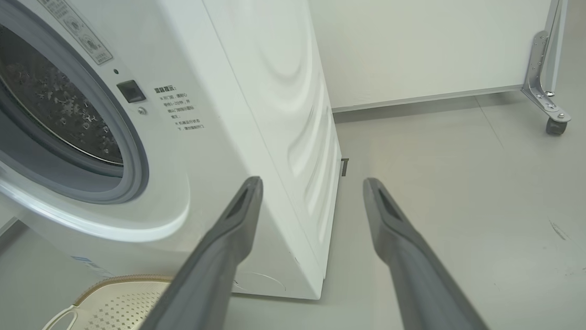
Quick one: depth of pixel [306, 237] in centimetres? Number only. 43.1
Could you estimate how far pixel [46, 271] is from the camera in centimetres? Number only. 77.3
Say the depth of pixel [329, 311]. (in centimetres) Number only. 48.2
Find the depth of pixel [110, 281]. (in centimetres) Number only. 49.4
Which sits in front relative to the camera, pixel [267, 235] or pixel [16, 269]? pixel [267, 235]
the depth at pixel [390, 177] in centimetres? Number only. 68.6
Please compute the straight-line distance between pixel [46, 271] and pixel [306, 237]. (in centimetres) Number only. 86.3
